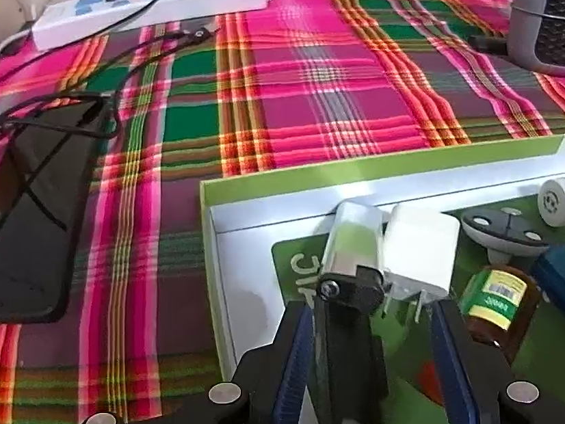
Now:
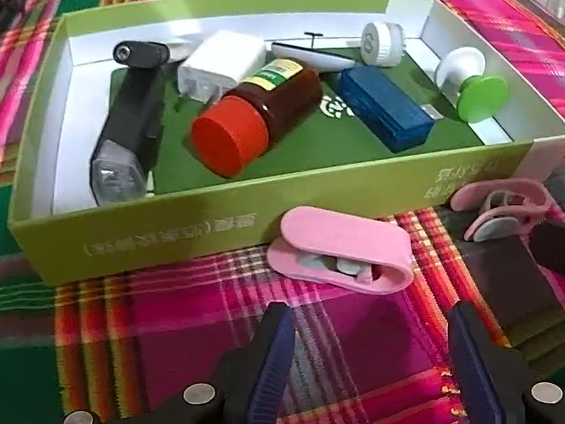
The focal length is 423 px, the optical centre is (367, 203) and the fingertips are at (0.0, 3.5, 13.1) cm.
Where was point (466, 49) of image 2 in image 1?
out of view
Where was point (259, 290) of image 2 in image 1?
out of view
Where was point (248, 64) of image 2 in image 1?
[453, 265]
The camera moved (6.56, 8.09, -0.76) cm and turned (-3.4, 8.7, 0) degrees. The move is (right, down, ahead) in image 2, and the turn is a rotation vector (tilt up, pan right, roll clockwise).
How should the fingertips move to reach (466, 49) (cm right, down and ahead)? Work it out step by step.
Match in image 1: out of view, so can't triangulate
Estimated depth ≈ 22.1 cm
Right of the camera ≈ 5.5 cm
Down from the camera ≈ -8.6 cm
Offset = (right, down, depth) - fingertips = (5.5, -8.6, 22.1) - (0.0, 3.5, 13.1) = (5.5, -12.1, 9.0) cm
Between the fingers? no
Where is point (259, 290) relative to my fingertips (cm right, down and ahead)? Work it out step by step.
Match in image 1: out of view, so can't triangulate
Estimated depth ≈ 13.9 cm
Right of the camera ≈ -3.7 cm
Down from the camera ≈ 3.0 cm
Offset = (right, down, depth) - fingertips = (-3.7, 3.0, 13.9) - (0.0, 3.5, 13.1) = (-3.7, -0.5, 0.8) cm
Between the fingers? maybe
